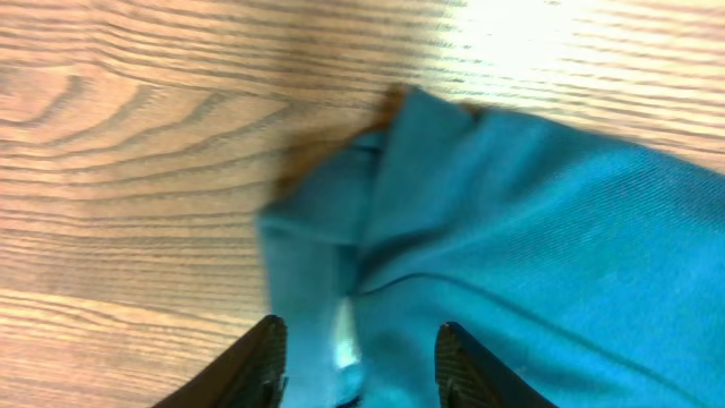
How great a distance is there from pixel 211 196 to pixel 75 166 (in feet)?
0.215

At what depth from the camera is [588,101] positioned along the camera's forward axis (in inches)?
5.80

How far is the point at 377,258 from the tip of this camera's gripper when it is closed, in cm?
8.2

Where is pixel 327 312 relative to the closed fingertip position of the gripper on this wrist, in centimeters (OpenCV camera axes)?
(-1.8, 2.1, 9.3)

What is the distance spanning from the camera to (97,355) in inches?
8.66

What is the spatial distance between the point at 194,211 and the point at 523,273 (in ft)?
0.523

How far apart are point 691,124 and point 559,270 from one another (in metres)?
0.079

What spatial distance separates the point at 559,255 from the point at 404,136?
89 mm

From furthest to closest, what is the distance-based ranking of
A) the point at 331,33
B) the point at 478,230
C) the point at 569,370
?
the point at 569,370 → the point at 478,230 → the point at 331,33

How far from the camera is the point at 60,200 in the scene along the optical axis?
7.07 inches

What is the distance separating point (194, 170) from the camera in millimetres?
169

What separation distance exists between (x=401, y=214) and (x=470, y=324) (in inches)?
2.75

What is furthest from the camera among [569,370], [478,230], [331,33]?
[569,370]

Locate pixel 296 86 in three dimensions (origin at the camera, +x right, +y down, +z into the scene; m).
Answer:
(-0.028, -0.049, 0.152)

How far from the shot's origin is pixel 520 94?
0.485ft

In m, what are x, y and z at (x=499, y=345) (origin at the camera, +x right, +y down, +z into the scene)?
(0.070, 0.072, 0.189)

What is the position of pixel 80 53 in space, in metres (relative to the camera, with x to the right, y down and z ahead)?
(-0.118, -0.063, 0.151)

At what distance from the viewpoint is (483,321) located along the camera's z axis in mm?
184

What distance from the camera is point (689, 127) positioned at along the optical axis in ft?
0.488

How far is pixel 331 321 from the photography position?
0.622ft

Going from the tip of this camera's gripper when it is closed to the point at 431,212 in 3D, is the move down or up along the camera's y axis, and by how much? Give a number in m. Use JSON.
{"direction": "up", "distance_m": 0.030}

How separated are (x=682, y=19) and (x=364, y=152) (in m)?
0.128

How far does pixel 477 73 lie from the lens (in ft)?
0.478

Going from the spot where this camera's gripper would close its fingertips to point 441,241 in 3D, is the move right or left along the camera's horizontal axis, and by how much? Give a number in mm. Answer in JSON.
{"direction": "right", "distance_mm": 36}

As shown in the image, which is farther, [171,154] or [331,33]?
[171,154]

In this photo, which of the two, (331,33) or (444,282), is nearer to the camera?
(331,33)

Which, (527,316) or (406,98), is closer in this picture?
(406,98)
